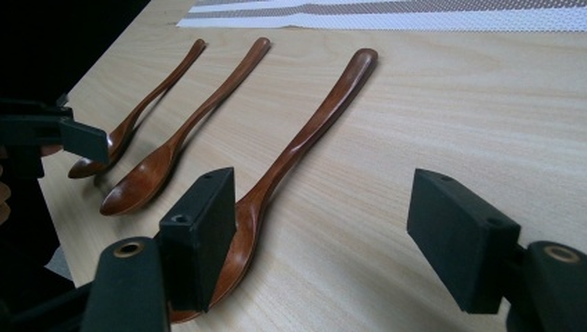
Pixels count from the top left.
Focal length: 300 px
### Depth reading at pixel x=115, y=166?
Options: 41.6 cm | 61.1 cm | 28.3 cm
28.3 cm

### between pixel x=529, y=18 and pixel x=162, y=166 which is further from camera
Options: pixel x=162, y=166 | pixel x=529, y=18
pixel x=162, y=166

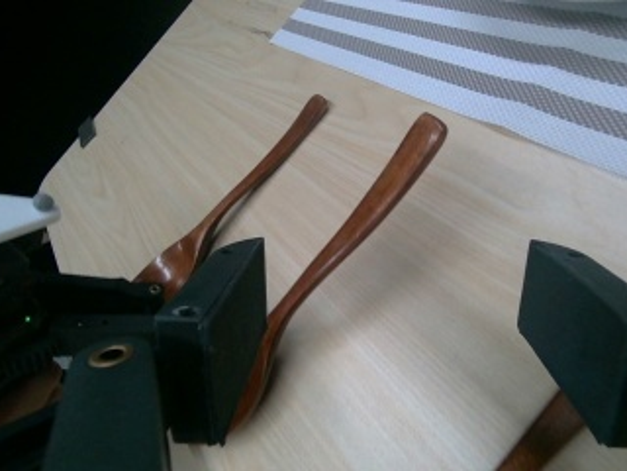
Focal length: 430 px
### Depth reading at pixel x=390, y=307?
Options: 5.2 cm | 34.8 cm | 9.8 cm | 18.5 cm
18.5 cm

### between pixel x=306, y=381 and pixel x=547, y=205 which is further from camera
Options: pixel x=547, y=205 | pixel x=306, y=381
pixel x=306, y=381

